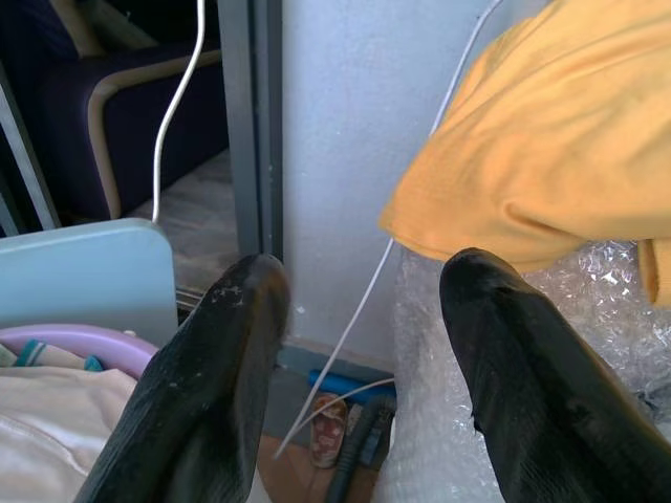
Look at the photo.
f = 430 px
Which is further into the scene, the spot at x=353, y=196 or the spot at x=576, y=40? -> The spot at x=353, y=196.
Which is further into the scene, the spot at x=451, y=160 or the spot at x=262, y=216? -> The spot at x=262, y=216.
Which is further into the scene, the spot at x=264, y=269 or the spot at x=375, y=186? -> The spot at x=375, y=186.
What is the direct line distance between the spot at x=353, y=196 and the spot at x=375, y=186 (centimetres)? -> 4.8cm.
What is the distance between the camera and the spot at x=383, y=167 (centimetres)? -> 75.3cm.
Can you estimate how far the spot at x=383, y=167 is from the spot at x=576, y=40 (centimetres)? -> 57.1cm.
